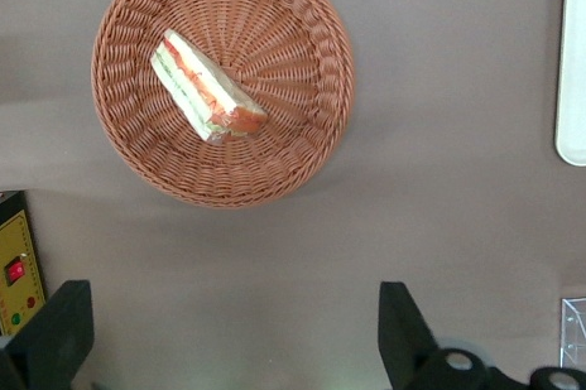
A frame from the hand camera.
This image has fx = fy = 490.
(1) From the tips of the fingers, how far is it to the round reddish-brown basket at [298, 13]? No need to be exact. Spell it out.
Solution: Forty-four centimetres.
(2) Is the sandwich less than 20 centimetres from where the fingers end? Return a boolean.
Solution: False
